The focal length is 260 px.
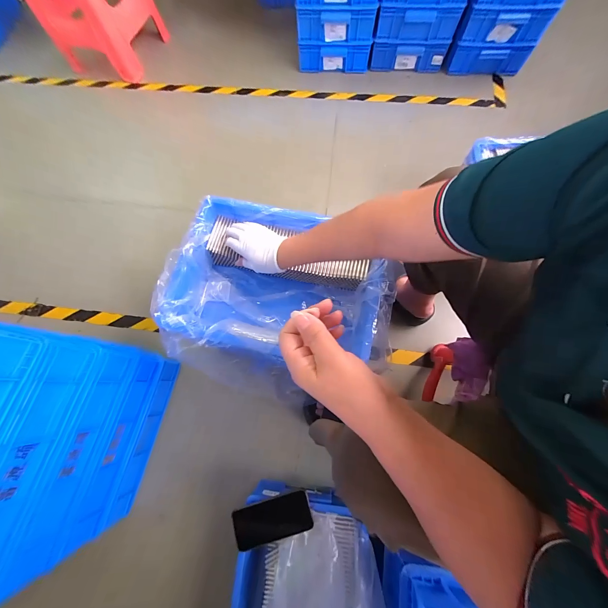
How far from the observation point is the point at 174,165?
93.6cm

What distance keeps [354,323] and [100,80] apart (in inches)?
58.17

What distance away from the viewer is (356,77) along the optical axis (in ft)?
3.641

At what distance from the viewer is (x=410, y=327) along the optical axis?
0.781 meters

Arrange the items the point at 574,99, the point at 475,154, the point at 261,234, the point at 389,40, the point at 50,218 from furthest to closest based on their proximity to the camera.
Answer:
the point at 574,99 → the point at 389,40 → the point at 50,218 → the point at 475,154 → the point at 261,234

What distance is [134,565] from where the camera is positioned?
0.565 metres

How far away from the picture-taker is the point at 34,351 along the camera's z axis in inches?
14.85

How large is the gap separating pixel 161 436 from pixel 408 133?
148.8 centimetres

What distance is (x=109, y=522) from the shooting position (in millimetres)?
592

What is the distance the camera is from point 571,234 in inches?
7.31

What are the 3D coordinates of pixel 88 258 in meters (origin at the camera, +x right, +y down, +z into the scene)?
(-0.778, -0.165, 0.946)

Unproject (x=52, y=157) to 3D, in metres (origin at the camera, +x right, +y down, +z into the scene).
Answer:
(-0.729, -0.426, 0.759)

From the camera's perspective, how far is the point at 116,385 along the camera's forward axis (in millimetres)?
556

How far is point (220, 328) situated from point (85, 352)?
0.780 ft

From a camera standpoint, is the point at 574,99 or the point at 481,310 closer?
the point at 481,310

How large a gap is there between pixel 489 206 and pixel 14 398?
0.629 meters

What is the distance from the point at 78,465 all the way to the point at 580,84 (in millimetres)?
2558

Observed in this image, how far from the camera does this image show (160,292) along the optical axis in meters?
0.504

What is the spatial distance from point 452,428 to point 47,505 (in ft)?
2.232

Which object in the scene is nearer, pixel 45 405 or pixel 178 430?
pixel 45 405

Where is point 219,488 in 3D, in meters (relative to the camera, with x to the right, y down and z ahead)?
(-0.244, 0.531, 0.755)

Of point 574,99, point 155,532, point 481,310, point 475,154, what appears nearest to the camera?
point 481,310

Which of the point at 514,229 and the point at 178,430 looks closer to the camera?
the point at 514,229
